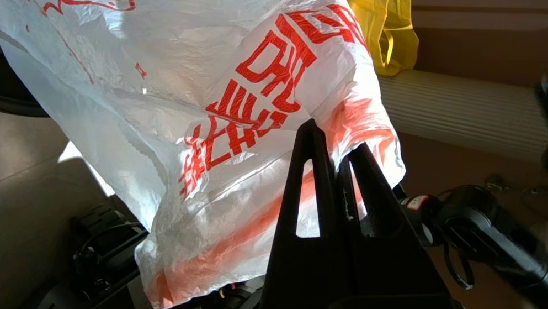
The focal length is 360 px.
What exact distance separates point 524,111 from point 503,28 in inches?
10.82

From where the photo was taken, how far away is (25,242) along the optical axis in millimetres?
614

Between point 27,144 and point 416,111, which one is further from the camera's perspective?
point 416,111

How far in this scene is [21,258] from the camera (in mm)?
613

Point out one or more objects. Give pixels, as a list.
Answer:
- new bag [190, 79]

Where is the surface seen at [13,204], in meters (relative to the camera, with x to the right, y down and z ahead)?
(-0.412, 0.078, 0.595)

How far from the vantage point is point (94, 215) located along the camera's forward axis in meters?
0.64

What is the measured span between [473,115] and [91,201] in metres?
0.77

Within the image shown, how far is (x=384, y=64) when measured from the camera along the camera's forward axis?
791 millimetres

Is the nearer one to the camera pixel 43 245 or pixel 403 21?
pixel 43 245

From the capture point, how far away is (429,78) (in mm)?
803

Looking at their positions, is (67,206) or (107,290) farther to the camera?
(67,206)

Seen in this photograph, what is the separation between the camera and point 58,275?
2.154 ft

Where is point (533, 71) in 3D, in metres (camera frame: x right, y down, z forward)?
(0.625, -0.199, 0.824)

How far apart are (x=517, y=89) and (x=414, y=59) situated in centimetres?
25.1

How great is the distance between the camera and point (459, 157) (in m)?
0.84

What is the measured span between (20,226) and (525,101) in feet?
3.08

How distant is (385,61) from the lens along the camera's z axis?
0.79 metres
